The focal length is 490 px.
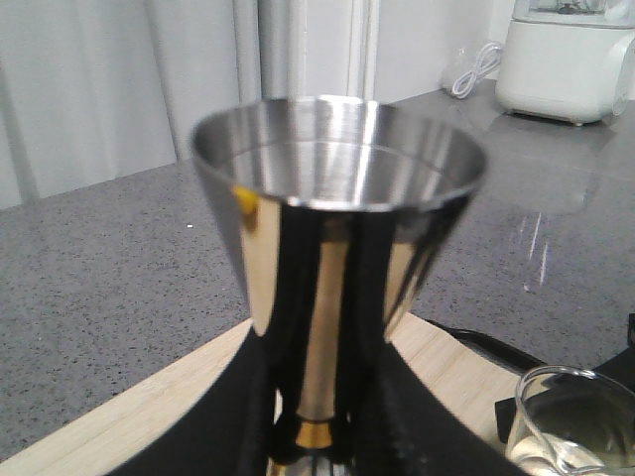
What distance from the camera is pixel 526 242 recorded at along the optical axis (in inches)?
18.46

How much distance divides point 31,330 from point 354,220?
34.6cm

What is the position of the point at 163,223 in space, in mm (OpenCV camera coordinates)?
(-151, 6, 479)

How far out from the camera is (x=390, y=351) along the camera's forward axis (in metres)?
0.090

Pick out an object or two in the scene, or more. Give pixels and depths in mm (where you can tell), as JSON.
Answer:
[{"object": "gold band", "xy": [316, 432]}, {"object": "steel jigger", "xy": [337, 228], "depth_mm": 58}, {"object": "white appliance", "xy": [571, 55], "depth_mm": 815}]

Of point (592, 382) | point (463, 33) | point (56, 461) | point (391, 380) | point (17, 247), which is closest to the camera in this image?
point (391, 380)

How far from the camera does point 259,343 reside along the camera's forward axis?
8.7 centimetres

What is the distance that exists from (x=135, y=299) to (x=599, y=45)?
2.621 ft

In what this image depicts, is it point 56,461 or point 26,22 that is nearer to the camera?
point 56,461

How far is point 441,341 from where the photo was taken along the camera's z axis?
12.10 inches

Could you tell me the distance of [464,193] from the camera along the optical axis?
0.067 metres

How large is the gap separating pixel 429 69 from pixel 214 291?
32.54 inches

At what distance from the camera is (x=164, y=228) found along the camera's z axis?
1.543ft

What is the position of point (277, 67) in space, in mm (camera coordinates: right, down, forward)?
(-61, -225, 736)

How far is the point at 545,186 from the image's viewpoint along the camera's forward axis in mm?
600

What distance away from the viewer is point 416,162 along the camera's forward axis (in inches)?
3.88

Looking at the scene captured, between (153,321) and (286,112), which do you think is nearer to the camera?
(286,112)

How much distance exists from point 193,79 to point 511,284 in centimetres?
45.7
